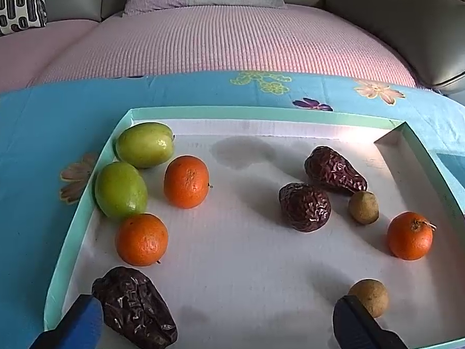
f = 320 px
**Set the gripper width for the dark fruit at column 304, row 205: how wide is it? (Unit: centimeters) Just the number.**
3.4

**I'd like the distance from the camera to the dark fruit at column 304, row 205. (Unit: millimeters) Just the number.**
206

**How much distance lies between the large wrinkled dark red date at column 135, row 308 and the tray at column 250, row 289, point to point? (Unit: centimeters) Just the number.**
7.4

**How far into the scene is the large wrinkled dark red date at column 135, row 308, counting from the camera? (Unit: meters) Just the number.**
0.162

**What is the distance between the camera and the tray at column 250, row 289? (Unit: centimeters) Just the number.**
19.7

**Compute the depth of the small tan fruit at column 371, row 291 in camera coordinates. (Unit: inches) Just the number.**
6.7

